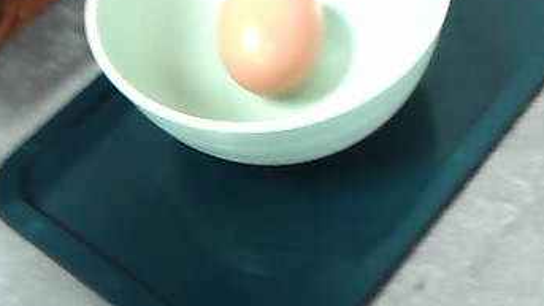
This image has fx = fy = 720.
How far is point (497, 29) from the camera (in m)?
0.32
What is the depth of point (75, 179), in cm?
30.0
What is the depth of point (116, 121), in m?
0.31
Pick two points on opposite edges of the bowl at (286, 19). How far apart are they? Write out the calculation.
Actual size ≈ 12.7 cm
Opposite edges: (86, 19), (443, 19)
Size in the image = 443 - 86 = 357 px
